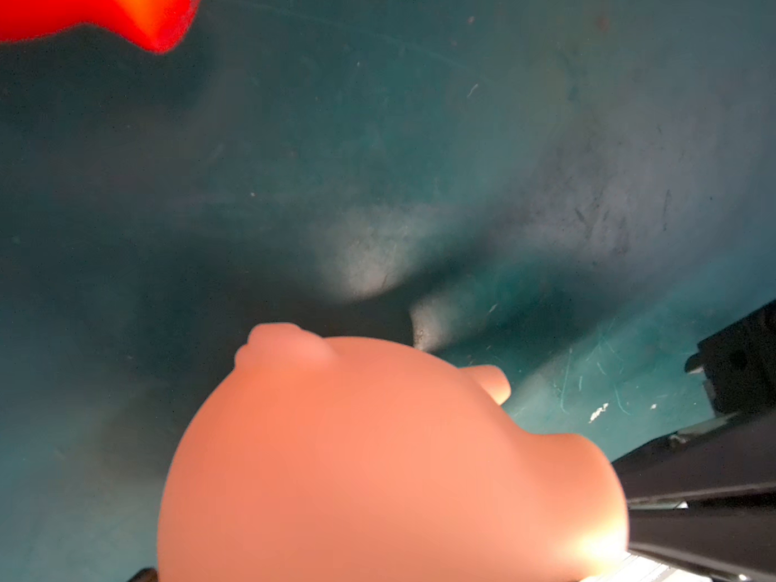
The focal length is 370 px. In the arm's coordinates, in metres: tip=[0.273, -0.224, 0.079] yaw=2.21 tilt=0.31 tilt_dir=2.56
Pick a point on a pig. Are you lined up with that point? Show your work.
Pig: at (365, 489)
Where the gripper would land: (346, 554)
Gap right in the image ≈ 0.001 m
Gap up in the image ≈ 0.027 m
Image right, in the arm's axes = (cos(yaw), sin(yaw)) = (cos(2.21), sin(2.21)) = (-0.597, 0.803)
Image up, in the arm's axes = (-sin(yaw), cos(yaw)) = (-0.803, -0.597)
Move = gap right × image right + gap up × image up = 0.001 × (-0.597, 0.803) + 0.027 × (-0.803, -0.597) = (-0.022, -0.015) m
Target = tip + move = (0.273, -0.224) + (-0.022, -0.015) = (0.251, -0.239) m
Length of the move = √((-0.022)² + (-0.015)²) = 0.027 m
Lined up (within 0.02 m)? 0.027 ≥ 0.02, so no
